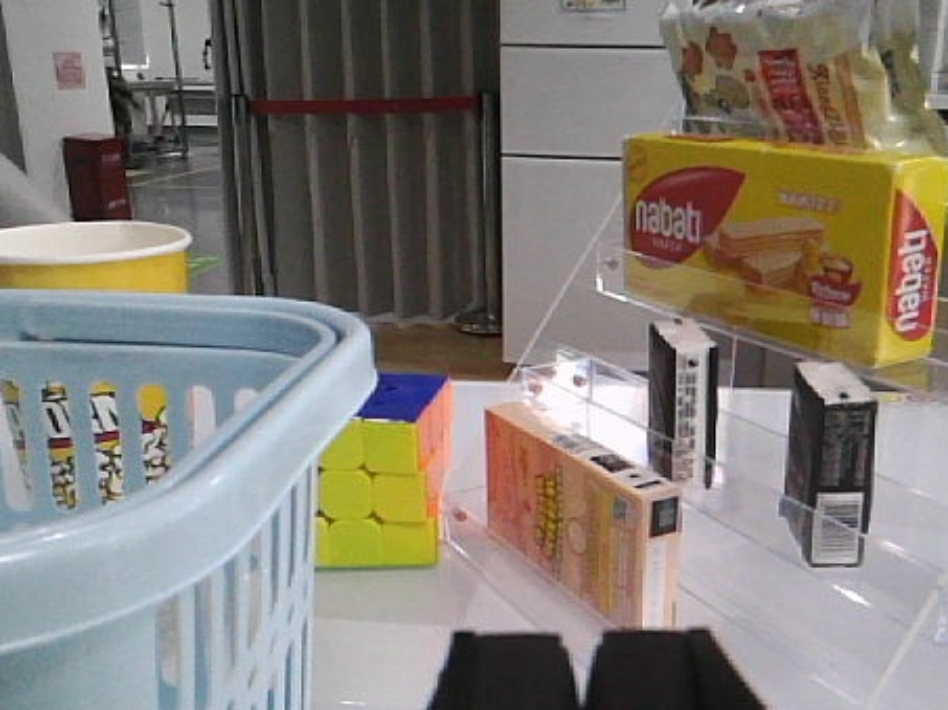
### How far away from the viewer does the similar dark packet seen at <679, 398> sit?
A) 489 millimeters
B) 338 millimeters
A) 489 millimeters

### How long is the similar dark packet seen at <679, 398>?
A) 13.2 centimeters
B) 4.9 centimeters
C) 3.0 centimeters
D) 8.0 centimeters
D) 8.0 centimeters

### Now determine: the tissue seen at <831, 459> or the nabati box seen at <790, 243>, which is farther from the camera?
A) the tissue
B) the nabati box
B) the nabati box

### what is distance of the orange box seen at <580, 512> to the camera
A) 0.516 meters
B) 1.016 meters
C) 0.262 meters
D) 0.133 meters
A) 0.516 meters

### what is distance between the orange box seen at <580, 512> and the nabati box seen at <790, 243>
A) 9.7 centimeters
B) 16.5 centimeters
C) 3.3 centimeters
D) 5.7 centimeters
B) 16.5 centimeters

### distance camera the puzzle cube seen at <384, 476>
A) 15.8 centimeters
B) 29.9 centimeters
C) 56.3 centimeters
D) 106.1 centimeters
C) 56.3 centimeters

